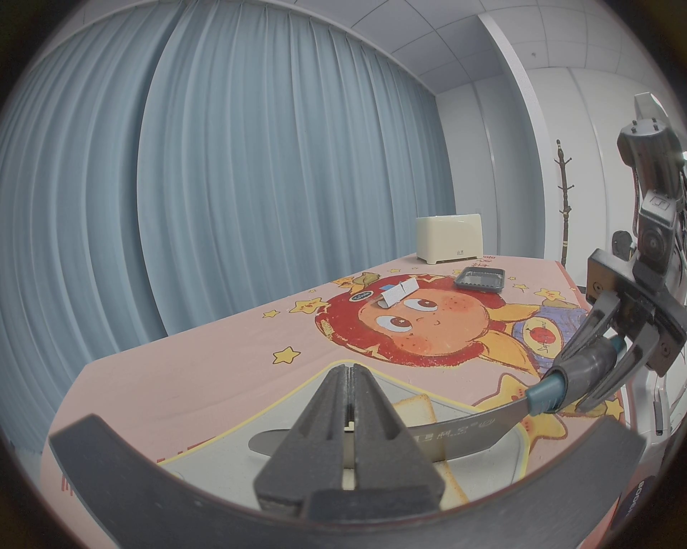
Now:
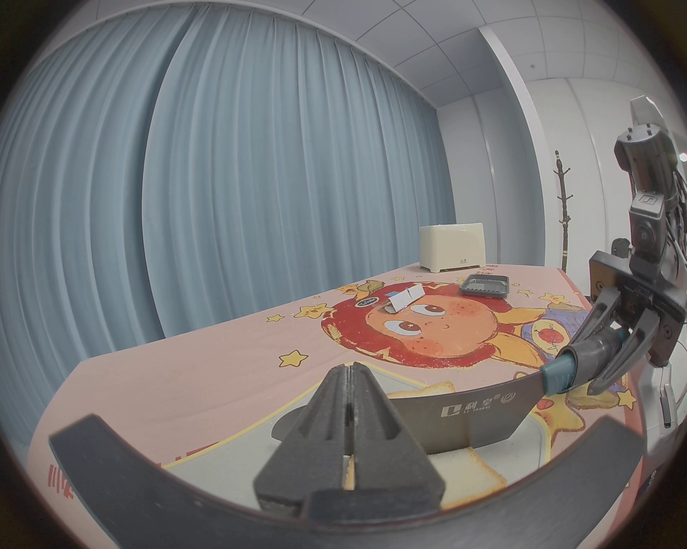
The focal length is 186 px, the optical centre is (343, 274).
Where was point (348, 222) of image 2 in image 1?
[345, 213]
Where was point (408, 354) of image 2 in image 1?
[396, 351]
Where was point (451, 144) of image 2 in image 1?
[450, 132]
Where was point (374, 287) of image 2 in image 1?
[369, 279]
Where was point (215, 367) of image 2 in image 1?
[213, 365]
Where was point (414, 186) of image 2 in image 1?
[412, 175]
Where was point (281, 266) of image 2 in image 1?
[279, 259]
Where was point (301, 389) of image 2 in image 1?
[292, 385]
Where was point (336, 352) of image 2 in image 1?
[327, 349]
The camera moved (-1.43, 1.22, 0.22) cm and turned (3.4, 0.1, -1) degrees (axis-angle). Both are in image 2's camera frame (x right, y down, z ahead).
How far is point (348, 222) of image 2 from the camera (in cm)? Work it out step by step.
Match in image 1: (345, 213)
Lens distortion: small
Without the rotation = (345, 213) rotated by (-3.4, -0.1, 1) degrees = (346, 225)
Parallax in y = 225 − 222 = 3 px, too small to triangulate
Depth by eye ≈ 121.2 cm
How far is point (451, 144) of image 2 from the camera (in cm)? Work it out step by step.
Match in image 1: (450, 132)
Lens distortion: too large to triangulate
Depth by eye ≈ 214.1 cm
